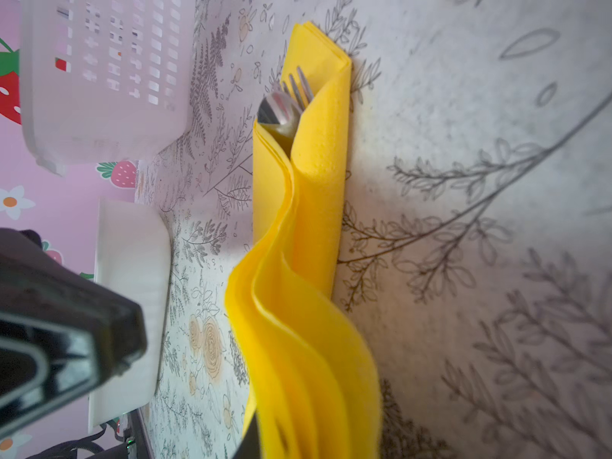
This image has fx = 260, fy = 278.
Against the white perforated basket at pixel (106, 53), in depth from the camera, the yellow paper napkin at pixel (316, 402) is closer.
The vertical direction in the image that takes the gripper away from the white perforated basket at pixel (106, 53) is down.
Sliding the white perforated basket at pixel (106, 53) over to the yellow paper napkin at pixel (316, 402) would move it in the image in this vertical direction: down.
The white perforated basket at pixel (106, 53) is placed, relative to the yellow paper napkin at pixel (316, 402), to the left in this shot.
